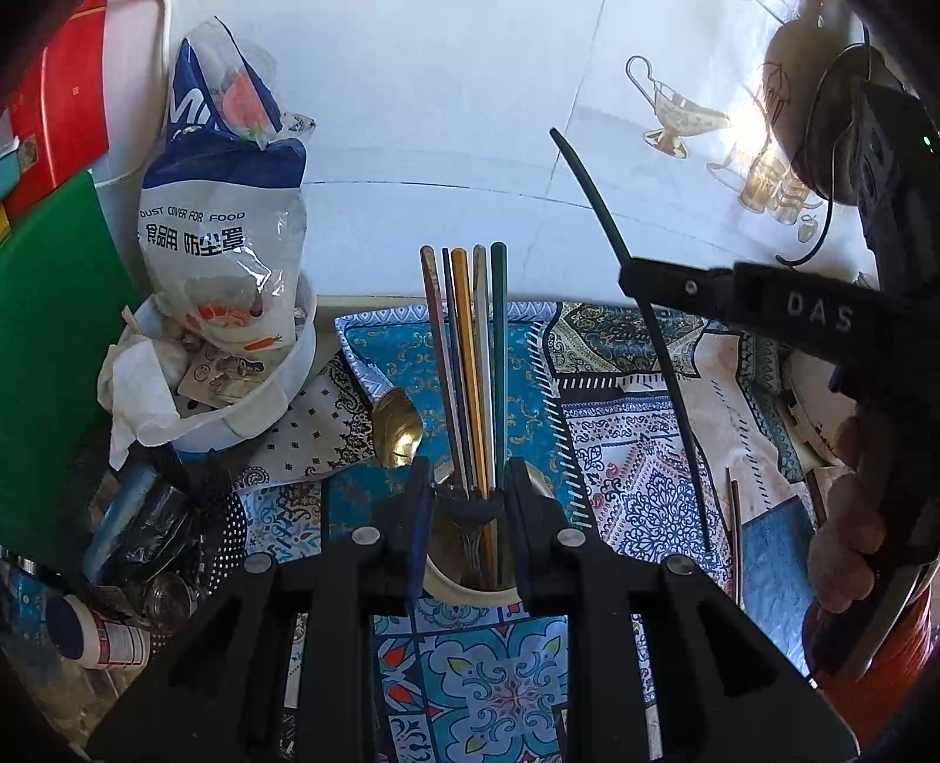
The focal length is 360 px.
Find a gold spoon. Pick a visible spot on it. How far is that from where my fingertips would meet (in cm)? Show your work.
Where the fingertips would meet: at (470, 472), depth ≈ 13.1 cm
Gold spoon: at (396, 425), depth ≈ 16.7 cm
Ahead = object depth − fingertip depth = 16.7 − 13.1 = 3.6 cm
Right of the fingertips ≈ -3.5 cm
Down from the fingertips ≈ -1.3 cm
Straight-line distance = √(ahead² + right² + down²) = √(3.6² + (-3.5)² + (-1.3)²) = 5.2 cm
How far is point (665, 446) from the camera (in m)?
0.36
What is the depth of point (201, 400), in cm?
22.5
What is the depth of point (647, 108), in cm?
21.5
